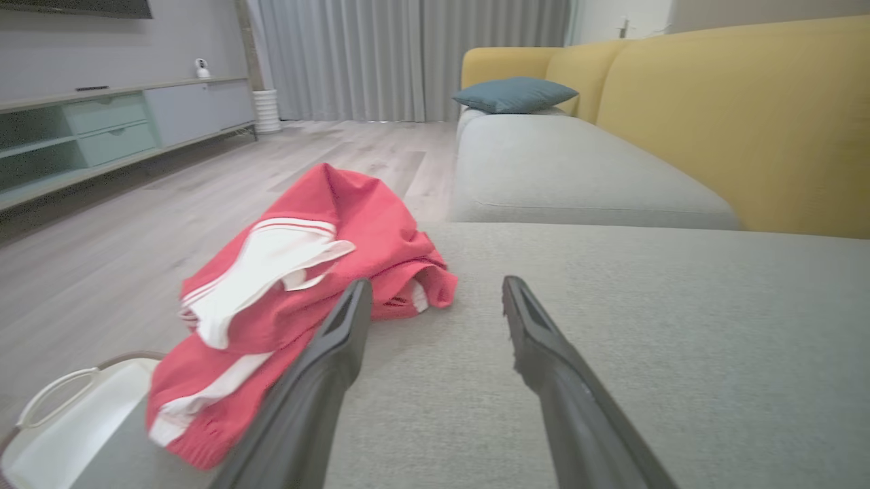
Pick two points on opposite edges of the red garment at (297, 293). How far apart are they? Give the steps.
Actual size ~ 23.2 cm
Edges: (148, 396), (411, 215)
Size in pixels = sqrt((411 - 148)**2 + (396 - 215)**2) = 319 px
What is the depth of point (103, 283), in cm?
101.3
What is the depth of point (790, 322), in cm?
27.4
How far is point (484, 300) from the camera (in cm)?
31.6
